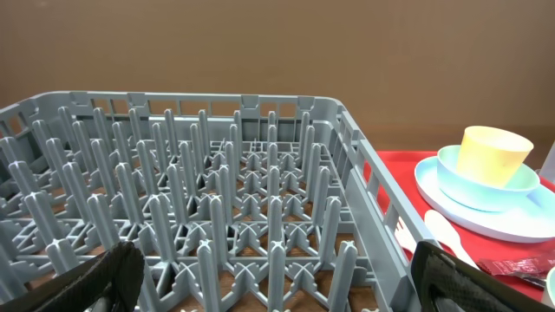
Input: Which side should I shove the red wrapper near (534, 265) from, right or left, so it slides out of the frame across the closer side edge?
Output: left
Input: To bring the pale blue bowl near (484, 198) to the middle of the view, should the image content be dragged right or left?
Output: left
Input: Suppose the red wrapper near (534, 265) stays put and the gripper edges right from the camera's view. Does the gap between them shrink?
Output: yes
